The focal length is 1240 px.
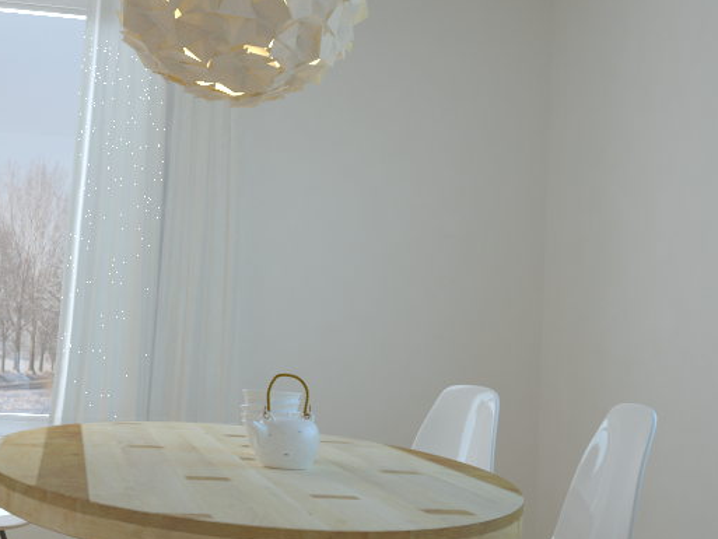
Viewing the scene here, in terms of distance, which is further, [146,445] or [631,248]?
[631,248]

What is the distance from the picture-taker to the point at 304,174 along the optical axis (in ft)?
17.8

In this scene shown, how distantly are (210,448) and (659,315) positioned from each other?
203 centimetres

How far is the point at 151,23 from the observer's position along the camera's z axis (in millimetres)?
2889

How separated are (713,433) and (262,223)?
83.4 inches

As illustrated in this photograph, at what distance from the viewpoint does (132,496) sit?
2168mm

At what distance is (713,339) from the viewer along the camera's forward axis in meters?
4.17

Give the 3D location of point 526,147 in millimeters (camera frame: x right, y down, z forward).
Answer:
(758, -554, 5661)

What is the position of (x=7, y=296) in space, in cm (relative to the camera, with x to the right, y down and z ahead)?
(-149, 11, 519)

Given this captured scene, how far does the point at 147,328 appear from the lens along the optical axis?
16.8ft

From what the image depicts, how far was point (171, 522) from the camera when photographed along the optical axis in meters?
1.97

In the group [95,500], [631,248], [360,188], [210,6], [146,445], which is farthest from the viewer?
[360,188]

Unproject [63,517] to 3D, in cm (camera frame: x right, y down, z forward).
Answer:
(-51, 43, 213)

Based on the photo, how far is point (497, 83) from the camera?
5645mm

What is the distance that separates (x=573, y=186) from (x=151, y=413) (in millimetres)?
2033

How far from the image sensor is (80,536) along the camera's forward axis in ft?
6.86

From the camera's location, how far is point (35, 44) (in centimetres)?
527

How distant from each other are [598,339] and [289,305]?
1306 millimetres

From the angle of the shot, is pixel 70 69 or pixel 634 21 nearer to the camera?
pixel 634 21

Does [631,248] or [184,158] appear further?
[184,158]

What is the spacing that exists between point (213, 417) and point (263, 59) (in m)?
2.60

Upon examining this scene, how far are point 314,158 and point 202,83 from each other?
2.39 m

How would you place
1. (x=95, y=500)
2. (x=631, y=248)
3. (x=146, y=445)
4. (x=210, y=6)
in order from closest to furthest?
(x=95, y=500) → (x=210, y=6) → (x=146, y=445) → (x=631, y=248)
